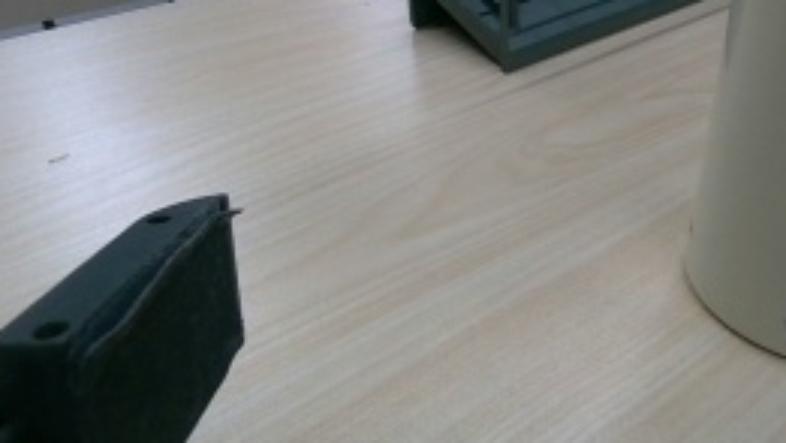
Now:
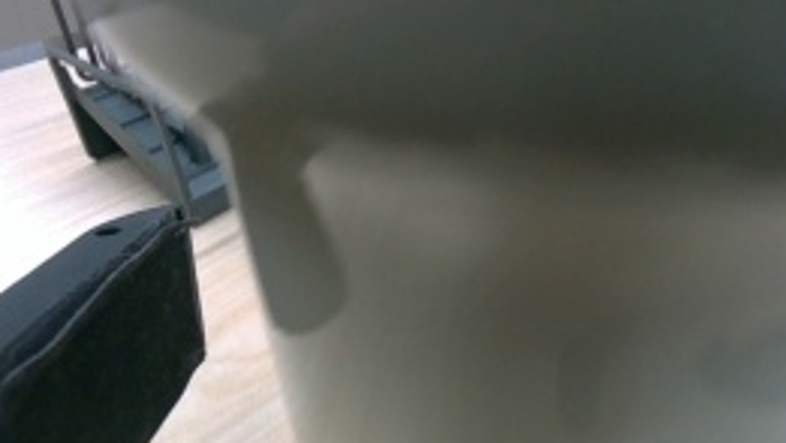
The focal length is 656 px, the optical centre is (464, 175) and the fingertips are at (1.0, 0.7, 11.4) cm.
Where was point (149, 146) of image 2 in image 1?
[478, 11]
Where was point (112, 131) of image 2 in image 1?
[445, 1]
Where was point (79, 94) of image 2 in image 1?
out of view
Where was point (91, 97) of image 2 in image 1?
out of view
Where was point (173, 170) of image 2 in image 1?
[498, 28]
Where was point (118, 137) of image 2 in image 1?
[450, 6]
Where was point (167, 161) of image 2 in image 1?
[499, 20]
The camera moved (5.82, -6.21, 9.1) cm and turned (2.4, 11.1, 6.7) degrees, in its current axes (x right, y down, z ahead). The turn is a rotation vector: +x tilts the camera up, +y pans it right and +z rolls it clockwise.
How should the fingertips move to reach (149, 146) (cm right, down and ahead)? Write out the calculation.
In image 1: (478, 11)
Lens distortion: small
Without the rotation = (478, 11) rotated by (-2.4, -11.1, -6.7) degrees = (333, 44)
Disparity in x = 333 - 149 = 184 px
Pixels from centre = 333 - 464 = -131 px
Depth = (focal length · move right - pixels from centre · move ahead) / disparity = (656 · 5.82 - (-131) · 9.1) / 184 = (3817.92 - (-1192.1)) / 184 = 5010.02 / 184 = 27.2 cm
Right of the camera = (x - centre x) · depth / focal length = (149 - 464) · 27.2 / 656 = -13.1 cm
Down from the camera = (y - centre y) · depth / focal length = (146 - 175) · 27.2 / 656 = -1.2 cm
From the fingertips = (right, down, depth) - fingertips = (-13.1, -1.2, 27.2) - (1.0, 0.7, 11.4) = (-14.1, -1.9, 15.8) cm
Would the fingertips close on that exact spot? no
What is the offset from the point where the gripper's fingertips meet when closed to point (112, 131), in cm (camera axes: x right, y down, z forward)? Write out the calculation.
In image 1: (445, 1)
Lens distortion: small
Without the rotation = (445, 1) rotated by (-2.4, -11.1, -6.7) degrees = (297, 37)
Disparity in x = 297 - 112 = 185 px
Pixels from centre = 297 - 464 = -167 px
Depth = (focal length · move right - pixels from centre · move ahead) / disparity = (656 · 5.82 - (-167) · 9.1) / 185 = (3817.92 - (-1519.7)) / 185 = 5337.62 / 185 = 28.9 cm
Right of the camera = (x - centre x) · depth / focal length = (112 - 464) · 28.9 / 656 = -15.5 cm
Down from the camera = (y - centre y) · depth / focal length = (131 - 175) · 28.9 / 656 = -1.9 cm
From the fingertips = (right, down, depth) - fingertips = (-15.5, -1.9, 28.9) - (1.0, 0.7, 11.4) = (-16.5, -2.6, 17.5) cm
Would the fingertips close on that exact spot? no
